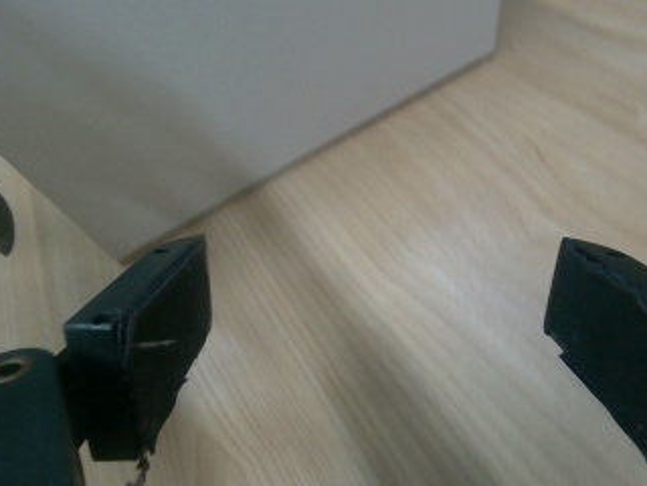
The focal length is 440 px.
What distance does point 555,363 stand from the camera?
177mm

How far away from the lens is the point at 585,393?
0.553 feet

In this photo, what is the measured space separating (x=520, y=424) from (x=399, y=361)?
5.3cm

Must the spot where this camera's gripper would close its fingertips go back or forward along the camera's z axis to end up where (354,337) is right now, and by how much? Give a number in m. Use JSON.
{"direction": "forward", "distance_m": 0.090}

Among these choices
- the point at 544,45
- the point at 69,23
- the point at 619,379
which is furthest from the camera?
the point at 544,45

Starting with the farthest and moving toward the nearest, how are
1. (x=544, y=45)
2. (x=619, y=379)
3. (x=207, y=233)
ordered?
(x=544, y=45) > (x=207, y=233) > (x=619, y=379)

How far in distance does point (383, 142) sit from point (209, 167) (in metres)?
0.10

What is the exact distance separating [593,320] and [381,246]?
0.486 feet

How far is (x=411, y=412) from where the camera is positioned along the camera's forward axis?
0.584 ft

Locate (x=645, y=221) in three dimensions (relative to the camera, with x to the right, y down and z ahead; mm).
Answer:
(154, -10, 204)

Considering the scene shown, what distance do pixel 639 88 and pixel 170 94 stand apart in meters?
0.26

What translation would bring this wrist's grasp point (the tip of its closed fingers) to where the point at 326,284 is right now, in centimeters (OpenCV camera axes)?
(-1.0, 1.4, 10.8)

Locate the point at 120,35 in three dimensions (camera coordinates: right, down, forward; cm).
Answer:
(-8.2, -8.4, 17.9)

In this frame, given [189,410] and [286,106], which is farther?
[286,106]

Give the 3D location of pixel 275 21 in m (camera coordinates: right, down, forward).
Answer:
(-0.022, -0.104, 0.207)

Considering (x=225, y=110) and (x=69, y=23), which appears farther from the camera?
(x=225, y=110)

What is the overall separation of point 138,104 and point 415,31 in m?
0.16

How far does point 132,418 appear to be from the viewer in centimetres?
6.1

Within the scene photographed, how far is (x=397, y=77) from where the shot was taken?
0.27 m

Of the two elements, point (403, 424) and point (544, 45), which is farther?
point (544, 45)

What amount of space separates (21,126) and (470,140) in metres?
0.22

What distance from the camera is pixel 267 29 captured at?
0.21m

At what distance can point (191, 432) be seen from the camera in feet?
0.63

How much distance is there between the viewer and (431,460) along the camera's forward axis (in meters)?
0.17

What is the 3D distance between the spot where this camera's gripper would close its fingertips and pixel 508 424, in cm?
10.4

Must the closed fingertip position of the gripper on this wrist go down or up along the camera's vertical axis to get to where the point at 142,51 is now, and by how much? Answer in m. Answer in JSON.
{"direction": "up", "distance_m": 0.088}

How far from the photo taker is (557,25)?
0.993ft
